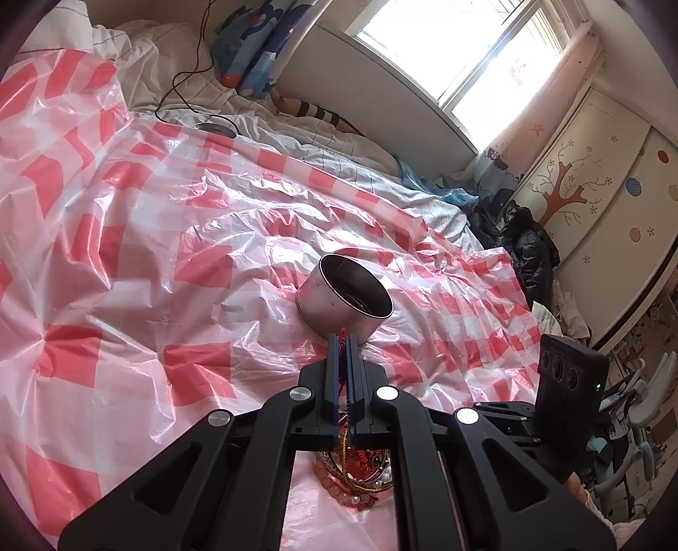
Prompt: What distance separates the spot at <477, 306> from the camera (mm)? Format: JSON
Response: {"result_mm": 560}

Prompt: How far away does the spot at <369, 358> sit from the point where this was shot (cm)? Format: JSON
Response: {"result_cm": 27}

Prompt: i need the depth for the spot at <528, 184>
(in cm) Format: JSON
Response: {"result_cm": 147}

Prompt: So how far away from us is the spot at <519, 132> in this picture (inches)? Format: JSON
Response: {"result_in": 41}

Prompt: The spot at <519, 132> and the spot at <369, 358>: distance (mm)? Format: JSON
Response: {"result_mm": 1543}

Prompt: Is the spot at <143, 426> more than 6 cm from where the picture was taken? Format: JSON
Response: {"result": true}

